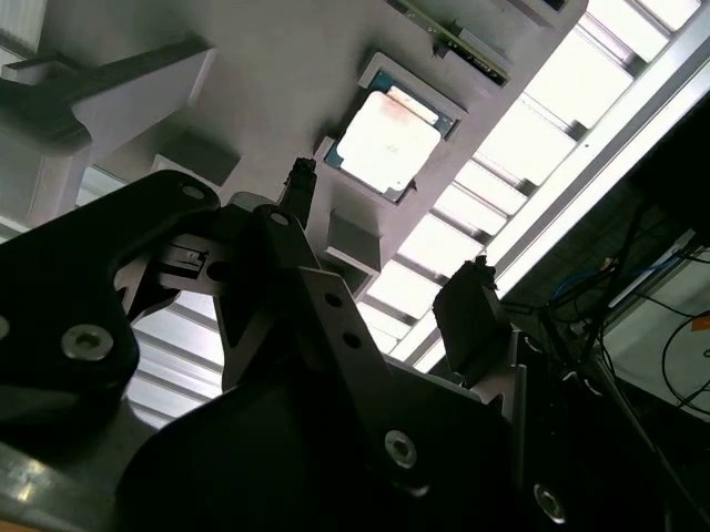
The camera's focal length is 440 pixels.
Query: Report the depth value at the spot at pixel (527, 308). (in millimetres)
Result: 1316
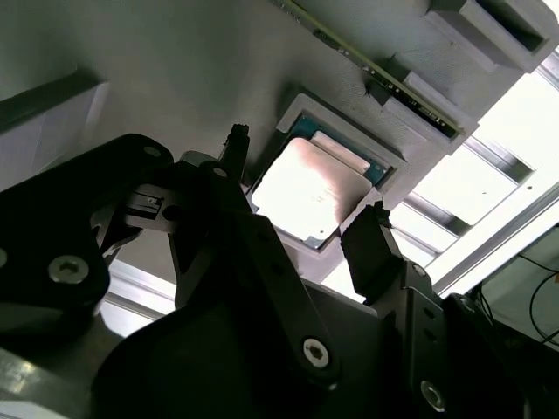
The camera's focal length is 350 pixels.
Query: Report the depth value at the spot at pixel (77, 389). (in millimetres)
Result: 52
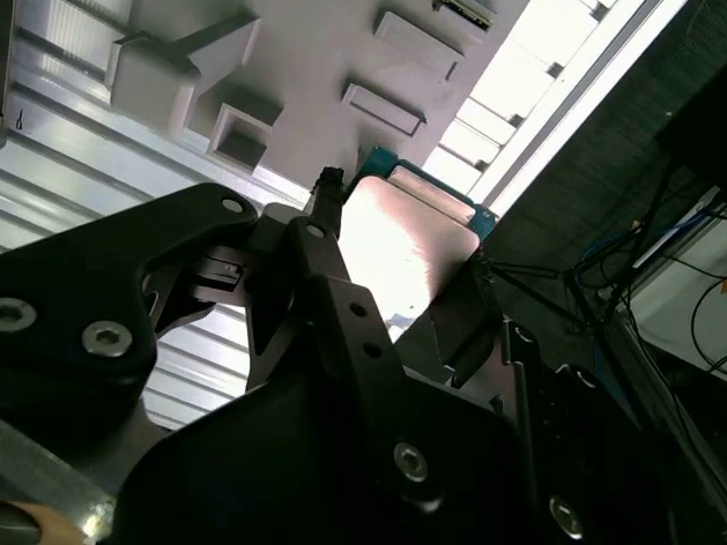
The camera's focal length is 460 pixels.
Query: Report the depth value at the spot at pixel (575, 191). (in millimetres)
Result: 1255
